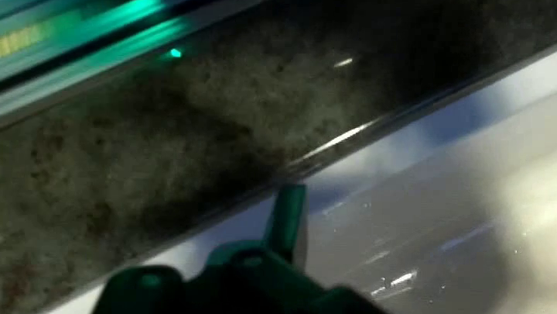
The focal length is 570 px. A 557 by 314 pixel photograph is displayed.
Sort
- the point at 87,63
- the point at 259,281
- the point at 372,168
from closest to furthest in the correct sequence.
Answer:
1. the point at 259,281
2. the point at 372,168
3. the point at 87,63

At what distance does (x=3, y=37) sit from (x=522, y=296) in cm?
43.5

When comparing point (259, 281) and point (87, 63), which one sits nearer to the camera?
point (259, 281)

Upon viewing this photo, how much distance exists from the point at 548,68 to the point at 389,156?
0.287 ft

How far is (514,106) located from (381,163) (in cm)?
6.9

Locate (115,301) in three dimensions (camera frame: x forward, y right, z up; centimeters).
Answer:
(10.7, -2.9, -2.6)

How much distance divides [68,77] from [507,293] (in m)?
0.369

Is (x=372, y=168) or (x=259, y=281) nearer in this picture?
(x=259, y=281)

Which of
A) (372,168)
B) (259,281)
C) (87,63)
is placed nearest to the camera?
(259,281)

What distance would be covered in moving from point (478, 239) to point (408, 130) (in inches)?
8.93

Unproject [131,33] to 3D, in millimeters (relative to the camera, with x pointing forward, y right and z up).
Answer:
(400, -98, 84)

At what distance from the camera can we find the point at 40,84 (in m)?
0.403

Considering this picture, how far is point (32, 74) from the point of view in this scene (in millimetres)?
408

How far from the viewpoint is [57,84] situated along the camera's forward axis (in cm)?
40.1

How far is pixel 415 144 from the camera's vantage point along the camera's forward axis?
10.45 inches

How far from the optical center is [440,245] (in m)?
0.449

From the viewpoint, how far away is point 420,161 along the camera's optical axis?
0.269m

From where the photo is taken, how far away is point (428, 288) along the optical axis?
0.458 meters

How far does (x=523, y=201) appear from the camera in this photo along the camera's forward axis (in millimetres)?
454

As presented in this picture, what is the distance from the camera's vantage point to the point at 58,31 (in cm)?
41.3

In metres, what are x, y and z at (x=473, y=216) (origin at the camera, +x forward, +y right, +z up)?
(0.445, 0.158, -0.049)
